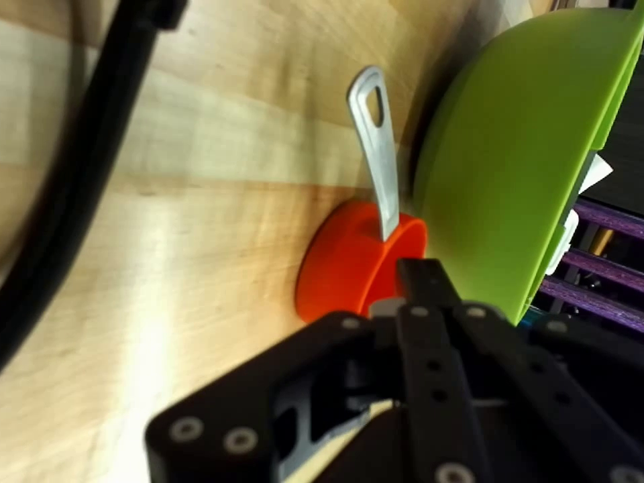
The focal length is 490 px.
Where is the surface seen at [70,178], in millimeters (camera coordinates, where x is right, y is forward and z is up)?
(-55, 110, 14)

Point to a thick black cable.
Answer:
(72, 188)

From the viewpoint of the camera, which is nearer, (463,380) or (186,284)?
(463,380)

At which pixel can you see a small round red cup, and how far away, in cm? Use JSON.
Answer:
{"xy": [336, 261], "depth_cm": 21.6}

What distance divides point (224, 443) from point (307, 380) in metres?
0.023

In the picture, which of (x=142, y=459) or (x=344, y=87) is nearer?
(x=142, y=459)

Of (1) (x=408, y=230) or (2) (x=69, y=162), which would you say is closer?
(2) (x=69, y=162)

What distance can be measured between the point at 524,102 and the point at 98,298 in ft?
0.649

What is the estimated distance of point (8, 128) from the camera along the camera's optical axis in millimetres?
97

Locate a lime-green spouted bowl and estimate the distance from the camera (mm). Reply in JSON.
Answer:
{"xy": [495, 167], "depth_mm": 232}

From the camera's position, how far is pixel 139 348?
0.505ft

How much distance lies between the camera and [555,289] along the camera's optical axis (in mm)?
1122

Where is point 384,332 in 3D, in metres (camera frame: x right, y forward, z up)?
(0.016, 0.126, -0.023)

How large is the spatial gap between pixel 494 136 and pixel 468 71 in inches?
1.93

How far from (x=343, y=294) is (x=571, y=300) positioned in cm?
104.5

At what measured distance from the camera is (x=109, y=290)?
136mm

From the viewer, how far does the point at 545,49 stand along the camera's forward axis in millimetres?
234

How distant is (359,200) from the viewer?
24.9 centimetres

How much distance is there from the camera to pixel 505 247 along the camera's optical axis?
0.233 metres

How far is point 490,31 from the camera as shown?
0.317 m
